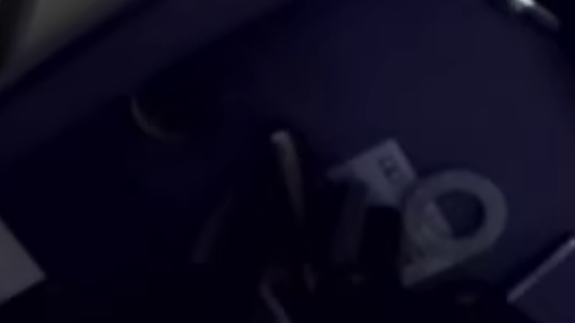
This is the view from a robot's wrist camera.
Estimate how far from the lens pixel (56, 90) is. I need it in meters. Roughly is fine. Answer in a sentence.

Its depth is about 0.15 metres.

Can you estimate how far pixel (300, 99) is from pixel (56, 90) in meters? Roughly is fine. Tell me briefly.

~0.05 metres

Which one's nearer, pixel (11, 157) or pixel (477, 296)? Answer in a sentence.

Pixel (477, 296) is the nearer one.

Find the depth of pixel (467, 88). I need it in meters. Roughly is fine. Answer in a sentence.

The depth is 0.17 metres.

Next, the distance between pixel (11, 157) and pixel (7, 41). I need it in meters. Roughly is fine. Tell me briefly.

Just about 0.04 metres.

For this photo, is pixel (300, 99) or pixel (116, 45) closer to the camera? Tell me briefly.

Should be pixel (116, 45).

If I drew a straight line from pixel (467, 88) to pixel (477, 296), how long would it be in meters? Roughly is fine. Tell me briefly.

About 0.05 metres.

Please report the distance between the lens and pixel (7, 41). I need it in meters. Roughly is fine. Answer in a sentence.

It's about 0.19 metres away.

